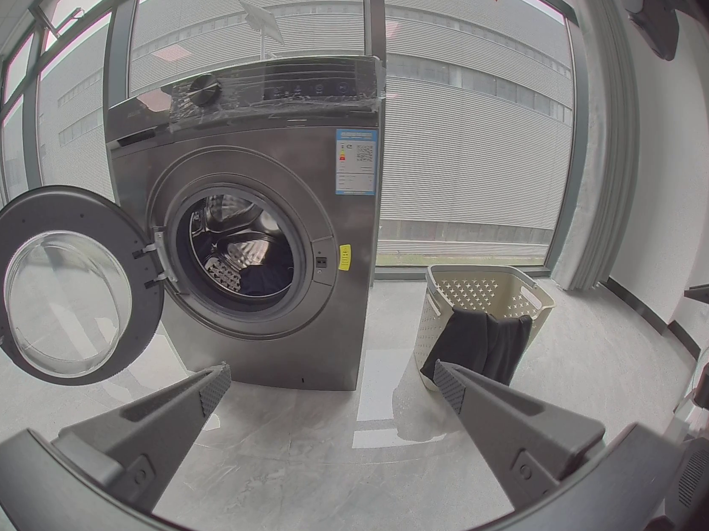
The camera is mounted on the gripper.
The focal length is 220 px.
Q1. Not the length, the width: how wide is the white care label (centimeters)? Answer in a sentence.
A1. A grasp on the white care label requires a jaw opening of about 6.9 centimeters.

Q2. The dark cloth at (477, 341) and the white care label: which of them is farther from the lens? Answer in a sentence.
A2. Of the dark cloth at (477, 341) and the white care label, the more remote from the camera is the dark cloth.

